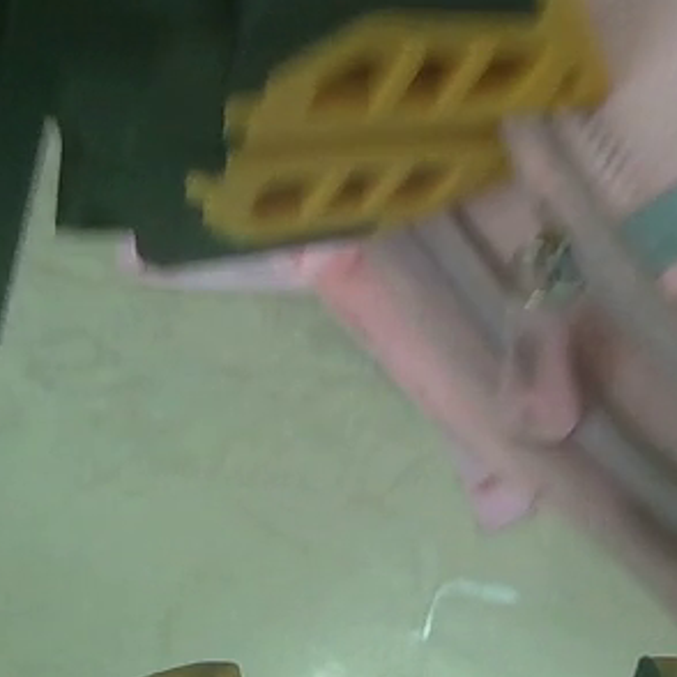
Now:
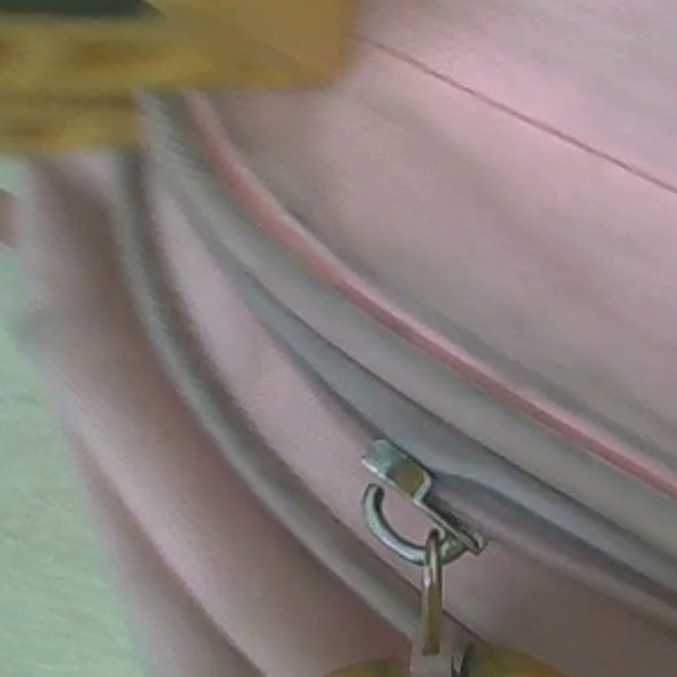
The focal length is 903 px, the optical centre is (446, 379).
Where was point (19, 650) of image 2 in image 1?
[222, 561]
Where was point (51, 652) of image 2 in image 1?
[247, 558]
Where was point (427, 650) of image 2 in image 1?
moved
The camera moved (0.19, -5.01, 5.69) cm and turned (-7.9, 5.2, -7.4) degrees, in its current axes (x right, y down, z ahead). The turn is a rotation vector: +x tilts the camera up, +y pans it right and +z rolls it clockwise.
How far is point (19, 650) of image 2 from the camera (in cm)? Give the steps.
Same point in image 1: (222, 561)
Lens distortion: small
Without the rotation = (222, 561) rotated by (7.9, -5.2, 7.4) degrees = (123, 402)
Shift in y = 402 - 650 = -248 px
Pixels from centre = 402 - 379 = 23 px
Depth = (focal length * move down - pixels from centre * move ahead) / shift = (903 * (-5.01) - 23 * 5.69) / (-248) = (-4524.03 - 130.87) / (-248) = -4654.9 / (-248) = 18.8 cm
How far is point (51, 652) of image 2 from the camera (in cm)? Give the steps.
Same point in image 1: (247, 558)
Lens distortion: small
Without the rotation = (247, 558) rotated by (7.9, -5.2, 7.4) degrees = (149, 402)
Shift in y = 402 - 652 = -250 px
Pixels from centre = 402 - 379 = 23 px
Depth = (focal length * move down - pixels from centre * move ahead) / shift = (903 * (-5.01) - 23 * 5.69) / (-250) = (-4524.03 - 130.87) / (-250) = -4654.9 / (-250) = 18.6 cm
